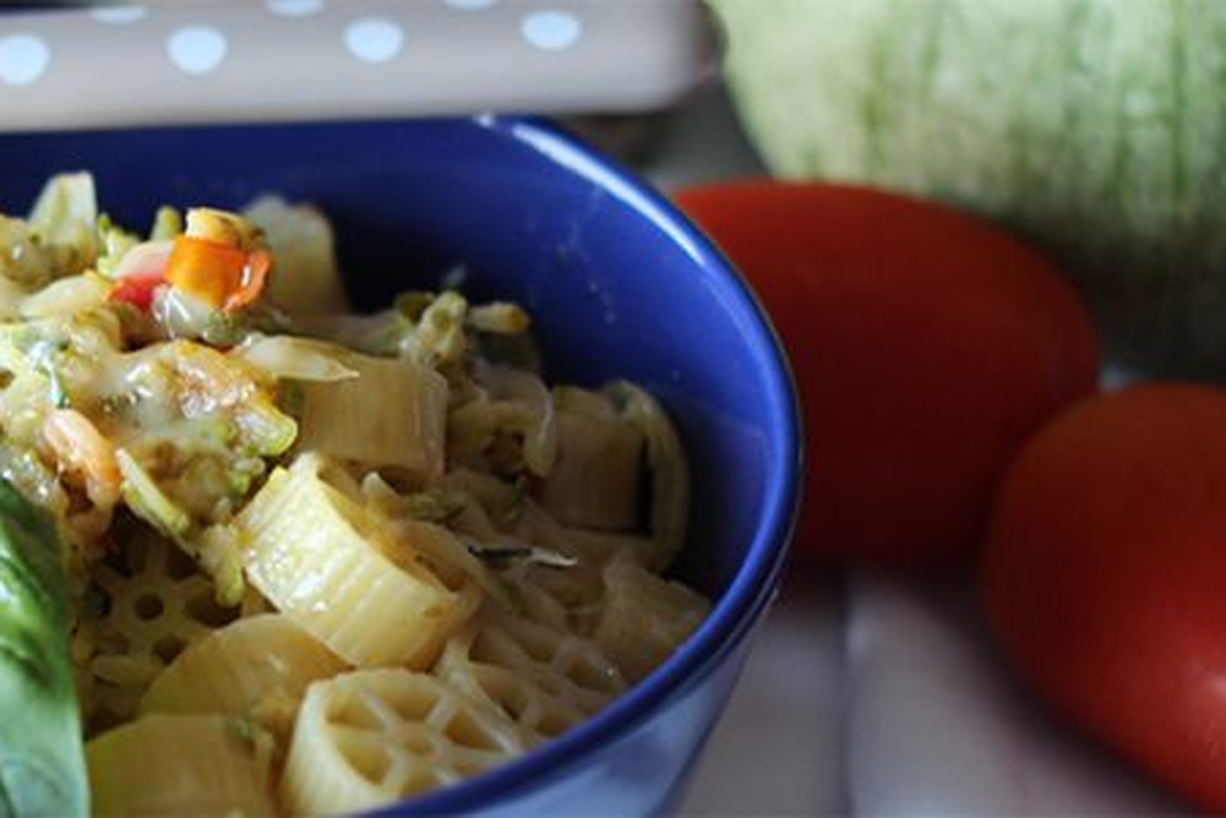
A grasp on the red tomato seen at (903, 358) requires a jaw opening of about 4.7 cm.
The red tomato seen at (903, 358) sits 48.0 cm from the camera.
